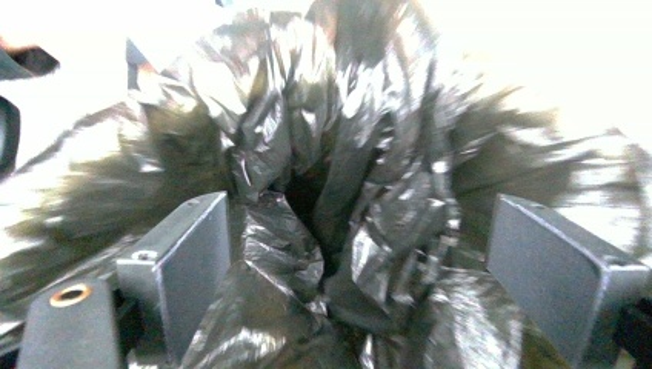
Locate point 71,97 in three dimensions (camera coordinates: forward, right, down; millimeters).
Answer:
(312, -239, -82)

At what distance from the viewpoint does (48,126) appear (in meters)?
0.306

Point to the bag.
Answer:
(331, 223)

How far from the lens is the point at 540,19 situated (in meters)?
0.345

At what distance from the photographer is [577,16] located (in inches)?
13.68

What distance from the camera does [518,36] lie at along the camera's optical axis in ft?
1.106

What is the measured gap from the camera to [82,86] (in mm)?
314

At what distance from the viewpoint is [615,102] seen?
32.1cm

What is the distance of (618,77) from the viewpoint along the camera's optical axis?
32.9 cm

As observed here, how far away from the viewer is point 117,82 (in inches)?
12.44
